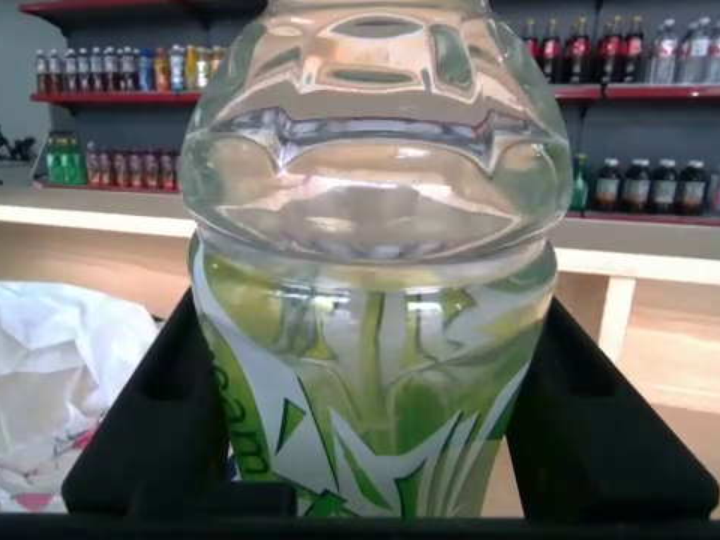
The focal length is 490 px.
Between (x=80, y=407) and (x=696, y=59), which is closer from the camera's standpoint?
(x=80, y=407)

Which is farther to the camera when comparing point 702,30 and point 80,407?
point 702,30

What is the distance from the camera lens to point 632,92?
65.44 inches

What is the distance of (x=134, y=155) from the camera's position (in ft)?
6.474

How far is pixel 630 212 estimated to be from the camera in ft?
5.716

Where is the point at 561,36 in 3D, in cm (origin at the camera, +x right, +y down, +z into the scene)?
(68.2, -79.3, 171.3)

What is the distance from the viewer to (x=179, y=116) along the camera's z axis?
2074mm

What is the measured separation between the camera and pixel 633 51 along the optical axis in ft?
5.419

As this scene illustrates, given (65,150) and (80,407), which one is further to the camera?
(65,150)

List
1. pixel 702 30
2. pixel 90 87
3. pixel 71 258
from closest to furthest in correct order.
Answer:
pixel 71 258, pixel 702 30, pixel 90 87

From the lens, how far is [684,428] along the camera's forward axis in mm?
461

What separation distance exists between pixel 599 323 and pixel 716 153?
1.688 meters

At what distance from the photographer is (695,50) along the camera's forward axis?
1614mm

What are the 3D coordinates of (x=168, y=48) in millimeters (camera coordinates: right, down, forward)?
(-805, -932, 2009)

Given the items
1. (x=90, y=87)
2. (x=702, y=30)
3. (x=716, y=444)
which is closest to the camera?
(x=716, y=444)

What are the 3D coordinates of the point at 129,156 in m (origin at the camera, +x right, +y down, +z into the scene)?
(-0.957, -0.470, 1.975)

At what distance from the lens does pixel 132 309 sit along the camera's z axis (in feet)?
1.424

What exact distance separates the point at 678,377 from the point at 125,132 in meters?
2.237

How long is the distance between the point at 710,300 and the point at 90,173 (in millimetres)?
2190

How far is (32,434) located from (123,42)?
6.894ft

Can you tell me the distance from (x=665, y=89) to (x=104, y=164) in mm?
2093

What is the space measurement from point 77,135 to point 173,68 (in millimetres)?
609

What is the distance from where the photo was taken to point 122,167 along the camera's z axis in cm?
198.6
